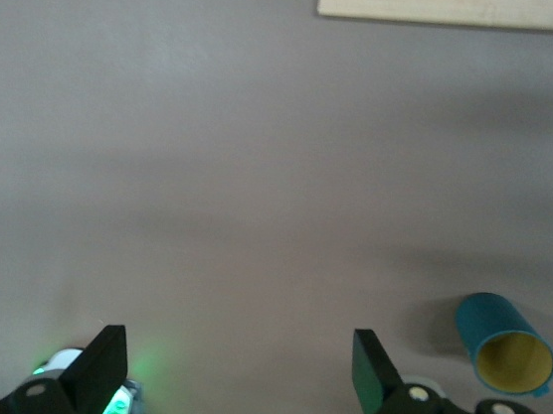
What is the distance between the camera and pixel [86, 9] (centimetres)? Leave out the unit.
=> 51
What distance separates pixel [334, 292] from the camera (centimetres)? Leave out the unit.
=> 55
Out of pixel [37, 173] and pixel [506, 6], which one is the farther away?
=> pixel [37, 173]
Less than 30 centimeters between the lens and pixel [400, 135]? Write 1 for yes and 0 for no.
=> 0
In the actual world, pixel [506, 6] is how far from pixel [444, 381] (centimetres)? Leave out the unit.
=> 49
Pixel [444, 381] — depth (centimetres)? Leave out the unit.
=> 55
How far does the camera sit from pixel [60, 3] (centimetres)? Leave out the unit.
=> 52
